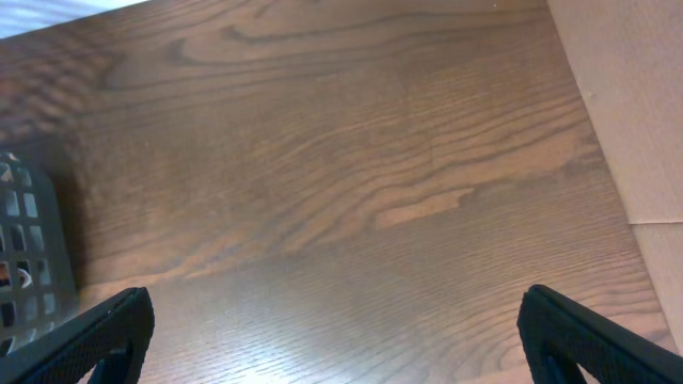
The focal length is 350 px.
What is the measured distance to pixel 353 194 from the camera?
39.6 cm

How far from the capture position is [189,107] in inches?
16.44

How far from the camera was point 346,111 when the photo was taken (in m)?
0.408

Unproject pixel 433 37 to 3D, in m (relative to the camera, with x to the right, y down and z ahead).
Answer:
(0.115, -0.184, 0.415)

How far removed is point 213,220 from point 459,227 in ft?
0.916

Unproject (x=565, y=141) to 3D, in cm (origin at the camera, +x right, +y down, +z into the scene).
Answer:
(26.0, -5.6, 39.3)

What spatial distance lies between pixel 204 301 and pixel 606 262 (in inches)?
17.60

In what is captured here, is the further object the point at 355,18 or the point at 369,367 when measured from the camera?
the point at 355,18

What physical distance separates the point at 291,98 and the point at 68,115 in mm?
278

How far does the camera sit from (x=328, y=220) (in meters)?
0.394

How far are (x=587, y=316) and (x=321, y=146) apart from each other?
0.354m

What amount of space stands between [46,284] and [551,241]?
54.7 cm

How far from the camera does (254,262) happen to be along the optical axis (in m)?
0.392

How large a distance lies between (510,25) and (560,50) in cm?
6.6

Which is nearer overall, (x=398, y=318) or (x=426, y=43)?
(x=398, y=318)

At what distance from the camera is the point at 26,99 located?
1.402 ft

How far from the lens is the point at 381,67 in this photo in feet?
1.356

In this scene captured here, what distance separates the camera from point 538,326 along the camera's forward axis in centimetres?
7.8

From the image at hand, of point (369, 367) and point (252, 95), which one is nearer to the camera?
point (369, 367)

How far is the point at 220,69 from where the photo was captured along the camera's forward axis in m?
0.422

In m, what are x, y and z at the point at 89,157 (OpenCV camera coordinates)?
(-0.301, -0.040, 0.415)
